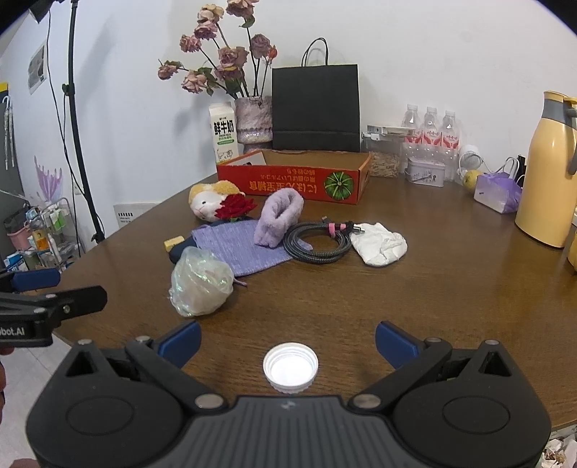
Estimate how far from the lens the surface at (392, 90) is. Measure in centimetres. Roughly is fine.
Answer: around 65 cm
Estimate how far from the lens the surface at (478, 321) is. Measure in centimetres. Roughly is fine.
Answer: around 22 cm
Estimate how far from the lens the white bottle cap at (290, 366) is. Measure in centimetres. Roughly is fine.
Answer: around 19 cm
